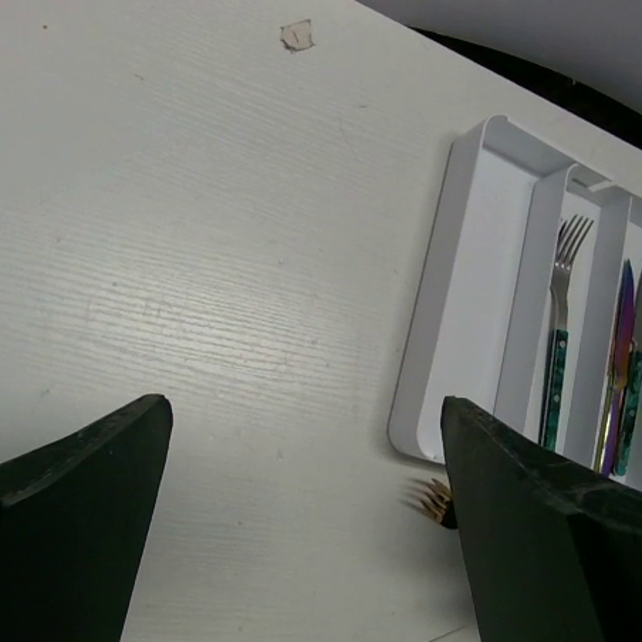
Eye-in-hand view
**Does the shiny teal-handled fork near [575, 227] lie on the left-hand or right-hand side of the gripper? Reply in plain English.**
Relative to my fingers, the shiny teal-handled fork near [575, 227] is on my right.

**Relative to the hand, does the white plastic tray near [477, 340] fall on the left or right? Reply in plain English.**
Aligning the TCP with the white plastic tray near [477, 340] requires a shift to the right.

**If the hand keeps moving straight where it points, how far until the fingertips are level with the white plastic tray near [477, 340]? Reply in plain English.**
In the pointing direction, the distance still to close between the jaws and the white plastic tray near [477, 340] is 21.0 cm.

